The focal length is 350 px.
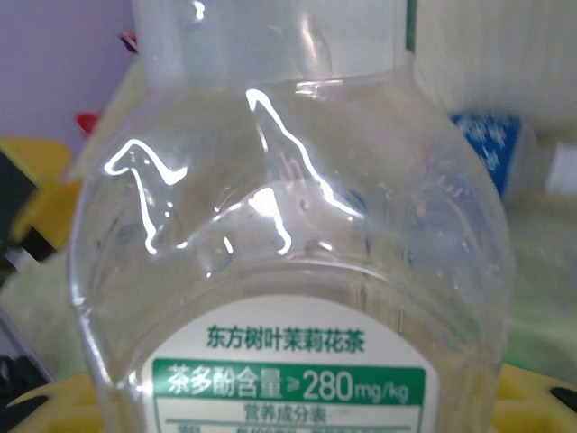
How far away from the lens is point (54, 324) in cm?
45.0

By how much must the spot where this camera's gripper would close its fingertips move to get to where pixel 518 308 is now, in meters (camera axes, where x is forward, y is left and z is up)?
(0.142, -0.152, -0.025)

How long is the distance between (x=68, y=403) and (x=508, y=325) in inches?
9.93

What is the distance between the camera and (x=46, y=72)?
0.569 m

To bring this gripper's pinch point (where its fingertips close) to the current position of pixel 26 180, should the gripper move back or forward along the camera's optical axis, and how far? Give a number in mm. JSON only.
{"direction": "forward", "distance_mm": 99}

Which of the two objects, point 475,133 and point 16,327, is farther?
point 16,327

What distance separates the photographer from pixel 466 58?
0.209 meters

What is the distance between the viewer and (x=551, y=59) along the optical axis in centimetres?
19.5

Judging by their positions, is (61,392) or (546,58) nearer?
(61,392)

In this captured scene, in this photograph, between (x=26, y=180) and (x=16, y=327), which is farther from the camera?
(x=16, y=327)

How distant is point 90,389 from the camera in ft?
0.218

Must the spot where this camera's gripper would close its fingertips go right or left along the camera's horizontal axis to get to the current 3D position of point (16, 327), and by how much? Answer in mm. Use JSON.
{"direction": "left", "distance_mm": 389}

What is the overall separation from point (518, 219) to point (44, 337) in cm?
54.7

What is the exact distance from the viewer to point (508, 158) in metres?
0.213

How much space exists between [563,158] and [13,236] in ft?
1.087

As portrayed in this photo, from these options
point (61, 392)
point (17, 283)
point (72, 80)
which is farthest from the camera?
point (72, 80)

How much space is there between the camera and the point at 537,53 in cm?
19.1

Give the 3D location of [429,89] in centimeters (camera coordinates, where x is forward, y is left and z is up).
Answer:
(26.1, -10.4, 9.5)

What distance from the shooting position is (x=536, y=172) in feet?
0.722

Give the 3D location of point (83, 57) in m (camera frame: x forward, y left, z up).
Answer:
(0.604, 0.361, 0.278)

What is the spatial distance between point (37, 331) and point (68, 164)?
0.368m

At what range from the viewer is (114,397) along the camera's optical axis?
0.207ft

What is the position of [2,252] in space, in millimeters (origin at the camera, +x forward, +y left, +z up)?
(204, 170, -21)

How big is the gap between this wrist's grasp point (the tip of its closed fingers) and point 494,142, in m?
0.193

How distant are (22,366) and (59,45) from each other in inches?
19.35

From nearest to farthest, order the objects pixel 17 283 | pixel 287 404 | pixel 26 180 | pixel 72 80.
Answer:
pixel 287 404 → pixel 26 180 → pixel 17 283 → pixel 72 80
